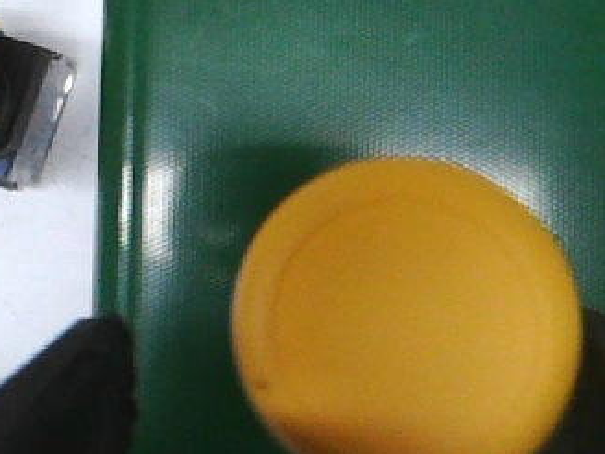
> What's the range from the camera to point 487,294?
10.2cm
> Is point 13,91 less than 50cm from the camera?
yes
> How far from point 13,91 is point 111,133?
4.0cm
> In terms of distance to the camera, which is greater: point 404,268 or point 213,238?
point 213,238
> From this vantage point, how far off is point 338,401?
10.3cm
